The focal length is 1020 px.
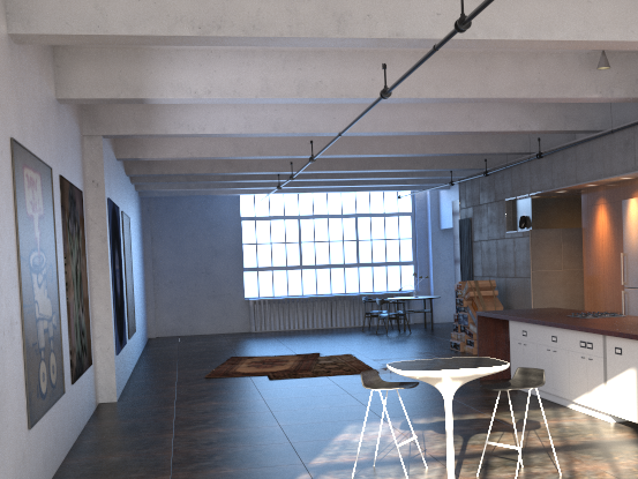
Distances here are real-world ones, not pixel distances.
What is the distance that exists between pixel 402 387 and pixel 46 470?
117 inches

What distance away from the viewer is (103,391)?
44.7 feet

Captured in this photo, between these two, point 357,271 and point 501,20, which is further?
point 357,271

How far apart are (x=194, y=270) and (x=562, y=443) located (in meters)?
18.6

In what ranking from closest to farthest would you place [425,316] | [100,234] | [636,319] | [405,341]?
[636,319] → [100,234] → [405,341] → [425,316]

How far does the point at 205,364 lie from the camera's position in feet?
60.4

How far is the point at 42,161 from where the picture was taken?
363 inches

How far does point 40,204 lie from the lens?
905 centimetres

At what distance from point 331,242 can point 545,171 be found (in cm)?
1179

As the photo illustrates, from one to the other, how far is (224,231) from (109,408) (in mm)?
13999

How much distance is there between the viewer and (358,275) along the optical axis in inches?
1079

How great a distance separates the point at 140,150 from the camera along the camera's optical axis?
16.6m

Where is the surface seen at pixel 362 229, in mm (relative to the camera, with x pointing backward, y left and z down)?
(-27457, -1180, -272)

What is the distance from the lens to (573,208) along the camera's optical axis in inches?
677

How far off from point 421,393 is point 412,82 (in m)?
4.06

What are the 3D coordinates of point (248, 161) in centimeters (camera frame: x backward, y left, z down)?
(-1961, 130, -146)

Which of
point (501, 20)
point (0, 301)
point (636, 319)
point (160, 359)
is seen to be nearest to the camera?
point (0, 301)

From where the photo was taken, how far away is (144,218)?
2638cm

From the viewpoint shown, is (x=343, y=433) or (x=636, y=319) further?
(x=636, y=319)

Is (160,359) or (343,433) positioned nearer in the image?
(343,433)

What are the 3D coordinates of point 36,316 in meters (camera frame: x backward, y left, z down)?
(-8.35, 2.22, 0.62)

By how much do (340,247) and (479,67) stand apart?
16225mm

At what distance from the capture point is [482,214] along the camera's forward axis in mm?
19554
